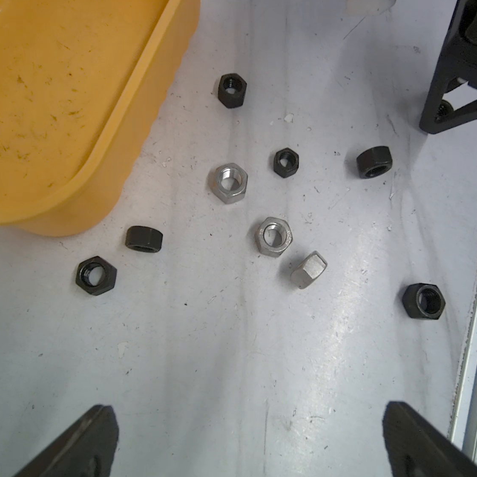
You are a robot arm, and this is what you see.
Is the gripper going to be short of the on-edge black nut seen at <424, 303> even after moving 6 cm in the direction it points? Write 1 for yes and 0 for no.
1

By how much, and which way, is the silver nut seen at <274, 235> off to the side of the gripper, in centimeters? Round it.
Laterally, the silver nut seen at <274, 235> lies away from the gripper tips by 3 cm to the right.

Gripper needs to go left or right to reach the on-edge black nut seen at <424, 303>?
To grasp the on-edge black nut seen at <424, 303>, the jaws have to slide right.

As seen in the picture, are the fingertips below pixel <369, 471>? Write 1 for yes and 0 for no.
0.

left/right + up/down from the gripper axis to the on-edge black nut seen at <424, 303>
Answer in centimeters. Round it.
In gripper coordinates, pointing the fingers straight at the on-edge black nut seen at <424, 303> calls for a shift of 14 cm to the right and 4 cm down.

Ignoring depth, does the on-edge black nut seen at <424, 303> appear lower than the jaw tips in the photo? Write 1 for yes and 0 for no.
0.

